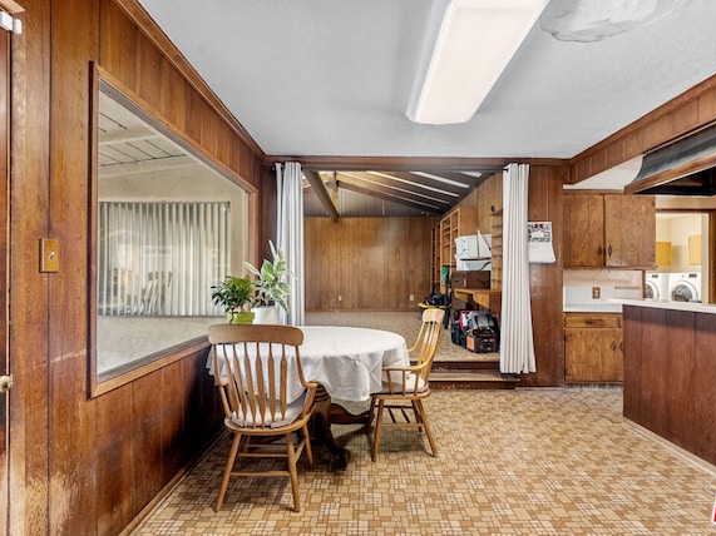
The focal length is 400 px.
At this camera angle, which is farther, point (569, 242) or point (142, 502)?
point (569, 242)

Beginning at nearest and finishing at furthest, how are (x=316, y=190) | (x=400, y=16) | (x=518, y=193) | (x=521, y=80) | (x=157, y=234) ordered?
(x=400, y=16) < (x=521, y=80) < (x=518, y=193) < (x=157, y=234) < (x=316, y=190)

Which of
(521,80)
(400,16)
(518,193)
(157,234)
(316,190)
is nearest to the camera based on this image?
(400,16)

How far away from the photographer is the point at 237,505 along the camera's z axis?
209 cm

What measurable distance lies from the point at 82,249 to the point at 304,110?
1865 mm

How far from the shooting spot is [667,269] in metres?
7.44

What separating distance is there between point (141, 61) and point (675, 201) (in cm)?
561

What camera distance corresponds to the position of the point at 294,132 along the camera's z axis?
3389 millimetres

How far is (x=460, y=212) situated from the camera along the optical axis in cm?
616

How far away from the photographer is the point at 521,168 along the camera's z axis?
3.98m

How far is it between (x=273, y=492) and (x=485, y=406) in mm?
2084

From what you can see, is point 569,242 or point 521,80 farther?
point 569,242

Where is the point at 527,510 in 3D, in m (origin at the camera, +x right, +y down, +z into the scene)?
(0.86, 1.23, 1.99)

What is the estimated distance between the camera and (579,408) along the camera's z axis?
346cm

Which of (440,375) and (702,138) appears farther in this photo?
(440,375)

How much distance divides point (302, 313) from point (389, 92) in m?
2.29

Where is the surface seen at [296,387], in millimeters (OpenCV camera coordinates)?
(-332, 651, 2179)

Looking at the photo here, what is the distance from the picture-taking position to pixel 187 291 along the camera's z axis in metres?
4.68

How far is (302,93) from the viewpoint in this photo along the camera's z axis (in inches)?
105

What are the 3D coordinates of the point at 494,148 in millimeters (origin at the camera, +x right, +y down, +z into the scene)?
(1303, -1139, 3747)

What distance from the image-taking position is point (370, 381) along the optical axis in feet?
7.75

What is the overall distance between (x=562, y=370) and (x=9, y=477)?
4243mm

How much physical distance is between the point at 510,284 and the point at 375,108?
222 cm
